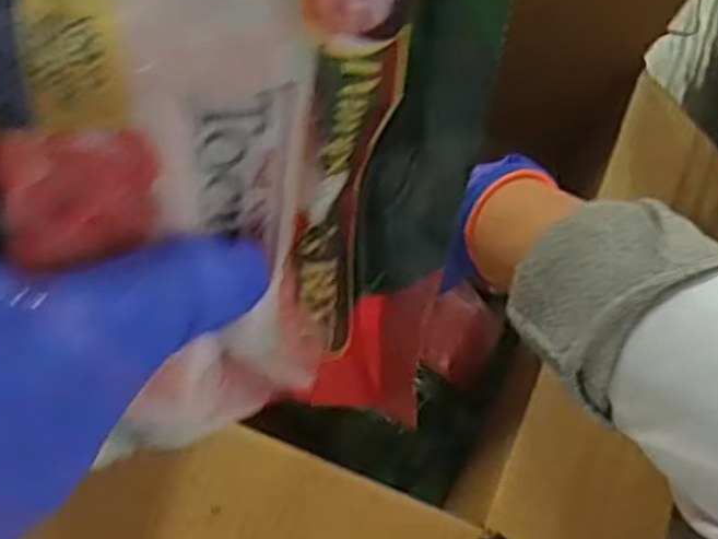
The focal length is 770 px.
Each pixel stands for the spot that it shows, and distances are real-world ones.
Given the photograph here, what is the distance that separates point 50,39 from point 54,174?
27mm

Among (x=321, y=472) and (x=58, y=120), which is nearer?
(x=58, y=120)

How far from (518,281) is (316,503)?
0.139 meters

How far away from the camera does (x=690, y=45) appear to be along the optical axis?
2.123ft

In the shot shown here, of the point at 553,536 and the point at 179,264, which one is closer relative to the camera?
the point at 179,264

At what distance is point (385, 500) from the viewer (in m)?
0.363

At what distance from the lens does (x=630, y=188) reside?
1.522 feet

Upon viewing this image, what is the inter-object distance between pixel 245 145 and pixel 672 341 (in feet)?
0.547

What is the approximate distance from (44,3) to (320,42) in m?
0.053

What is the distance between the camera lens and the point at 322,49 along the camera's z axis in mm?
158

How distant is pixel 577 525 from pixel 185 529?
195 mm

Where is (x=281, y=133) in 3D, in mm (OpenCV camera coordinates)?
(-17, -30, 169)

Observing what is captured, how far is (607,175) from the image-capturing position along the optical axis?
1.528 feet

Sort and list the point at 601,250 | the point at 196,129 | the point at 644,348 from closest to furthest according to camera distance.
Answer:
the point at 196,129 → the point at 644,348 → the point at 601,250

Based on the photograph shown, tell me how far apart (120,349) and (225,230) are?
41 mm

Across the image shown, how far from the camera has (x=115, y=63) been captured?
0.470ft

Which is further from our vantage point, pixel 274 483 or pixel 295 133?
pixel 274 483

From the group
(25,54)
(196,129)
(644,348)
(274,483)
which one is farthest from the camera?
(274,483)

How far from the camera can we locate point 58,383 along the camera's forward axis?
15.0 centimetres

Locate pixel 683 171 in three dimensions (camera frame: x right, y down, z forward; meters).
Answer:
(0.195, -0.060, 0.492)

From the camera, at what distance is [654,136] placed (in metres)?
0.481

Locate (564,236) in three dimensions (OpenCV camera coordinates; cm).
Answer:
(7.9, -1.3, 31.0)

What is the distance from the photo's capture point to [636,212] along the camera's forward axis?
0.305 m
